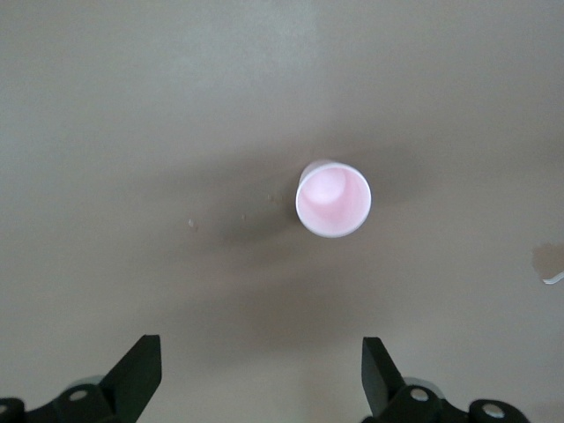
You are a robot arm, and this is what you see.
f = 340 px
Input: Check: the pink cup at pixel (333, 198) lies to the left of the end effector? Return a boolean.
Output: false
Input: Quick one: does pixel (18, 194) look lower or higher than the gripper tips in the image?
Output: higher
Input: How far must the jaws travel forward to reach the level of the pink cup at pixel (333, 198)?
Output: 26.2 centimeters
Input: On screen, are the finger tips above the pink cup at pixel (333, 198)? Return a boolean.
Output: false
